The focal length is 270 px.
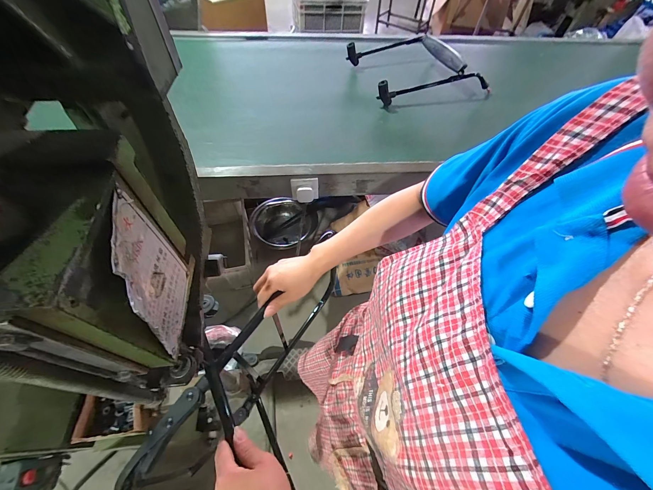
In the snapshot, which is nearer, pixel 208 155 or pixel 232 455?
pixel 232 455

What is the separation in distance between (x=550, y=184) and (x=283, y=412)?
1293 mm

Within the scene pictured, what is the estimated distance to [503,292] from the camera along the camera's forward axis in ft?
0.577

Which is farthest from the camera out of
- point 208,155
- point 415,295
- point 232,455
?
point 208,155

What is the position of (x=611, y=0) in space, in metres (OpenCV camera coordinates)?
(1.832, -1.572, 1.764)

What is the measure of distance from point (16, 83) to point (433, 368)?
1.038 feet

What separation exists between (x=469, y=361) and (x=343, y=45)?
1.493 m

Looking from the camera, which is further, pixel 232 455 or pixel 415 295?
pixel 232 455

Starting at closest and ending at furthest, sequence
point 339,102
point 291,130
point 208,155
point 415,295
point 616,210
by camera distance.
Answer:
point 616,210 < point 415,295 < point 208,155 < point 291,130 < point 339,102

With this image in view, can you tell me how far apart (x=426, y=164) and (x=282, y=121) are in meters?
0.562

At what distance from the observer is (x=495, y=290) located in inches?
7.19

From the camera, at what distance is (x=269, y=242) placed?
1623 mm

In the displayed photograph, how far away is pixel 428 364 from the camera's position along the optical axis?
203 mm

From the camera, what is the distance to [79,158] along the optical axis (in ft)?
0.470

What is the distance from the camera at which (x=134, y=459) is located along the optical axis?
353 millimetres

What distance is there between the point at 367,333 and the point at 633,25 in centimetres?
261.5

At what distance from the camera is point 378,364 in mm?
296

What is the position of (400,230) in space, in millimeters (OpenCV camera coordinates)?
(125, -25, 461)

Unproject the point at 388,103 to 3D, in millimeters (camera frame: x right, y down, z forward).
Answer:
(243, -557, 1077)

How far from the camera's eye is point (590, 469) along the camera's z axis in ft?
0.386

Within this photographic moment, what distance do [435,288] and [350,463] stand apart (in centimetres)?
34.5

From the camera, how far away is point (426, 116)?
1147 millimetres

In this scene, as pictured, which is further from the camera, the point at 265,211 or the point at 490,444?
the point at 265,211
